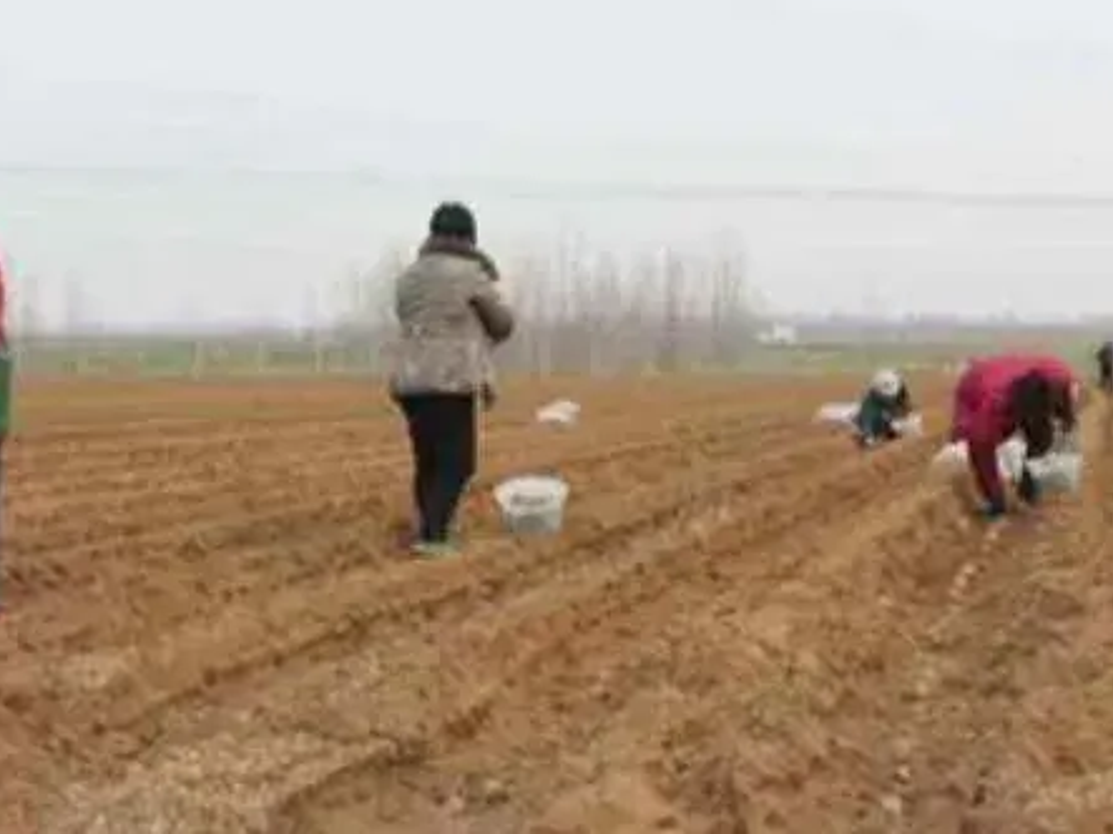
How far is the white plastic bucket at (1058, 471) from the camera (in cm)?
1343.0
